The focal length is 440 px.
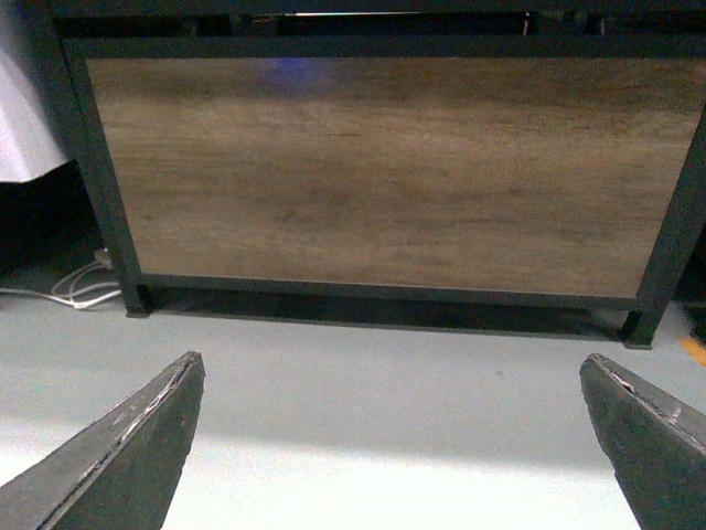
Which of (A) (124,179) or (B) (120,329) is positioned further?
(B) (120,329)

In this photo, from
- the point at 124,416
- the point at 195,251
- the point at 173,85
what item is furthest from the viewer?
the point at 195,251

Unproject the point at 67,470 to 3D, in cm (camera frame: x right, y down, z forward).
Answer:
(-4.2, 3.0, 6.5)

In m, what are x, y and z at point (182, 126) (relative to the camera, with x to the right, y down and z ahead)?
(-0.284, -0.242, 0.732)

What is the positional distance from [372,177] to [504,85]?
244mm

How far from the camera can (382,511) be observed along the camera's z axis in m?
0.596

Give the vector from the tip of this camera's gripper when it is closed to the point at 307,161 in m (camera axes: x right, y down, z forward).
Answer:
(-0.084, -0.206, 0.641)

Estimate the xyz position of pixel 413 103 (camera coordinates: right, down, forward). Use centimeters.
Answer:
(9.3, -25.7, 67.4)

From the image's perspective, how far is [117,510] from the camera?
0.071 m

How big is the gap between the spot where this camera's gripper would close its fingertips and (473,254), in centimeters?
73.5

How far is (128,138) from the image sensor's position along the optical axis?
750 millimetres

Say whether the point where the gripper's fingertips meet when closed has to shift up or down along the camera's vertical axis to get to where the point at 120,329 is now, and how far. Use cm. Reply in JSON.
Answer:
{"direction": "down", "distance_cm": 10.5}

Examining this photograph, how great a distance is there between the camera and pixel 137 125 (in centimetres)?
74.0

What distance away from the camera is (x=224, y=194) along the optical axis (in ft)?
2.599

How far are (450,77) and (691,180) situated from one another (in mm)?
416

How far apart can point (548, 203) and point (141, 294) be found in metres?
0.825

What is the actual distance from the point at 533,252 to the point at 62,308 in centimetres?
103.0

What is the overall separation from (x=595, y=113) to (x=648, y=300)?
377mm

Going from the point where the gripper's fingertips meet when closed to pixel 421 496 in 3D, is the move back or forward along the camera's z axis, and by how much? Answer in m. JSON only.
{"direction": "forward", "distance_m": 0.515}

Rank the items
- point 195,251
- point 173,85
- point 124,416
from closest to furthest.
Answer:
point 124,416 → point 173,85 → point 195,251

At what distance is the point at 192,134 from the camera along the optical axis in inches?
29.02

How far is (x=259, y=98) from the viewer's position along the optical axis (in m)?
0.694

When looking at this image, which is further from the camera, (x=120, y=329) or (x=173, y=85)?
(x=120, y=329)

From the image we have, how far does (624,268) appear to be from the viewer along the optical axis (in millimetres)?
780

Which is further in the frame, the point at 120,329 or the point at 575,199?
the point at 120,329

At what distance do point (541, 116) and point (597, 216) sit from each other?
0.674 feet

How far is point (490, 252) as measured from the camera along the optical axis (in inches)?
31.37
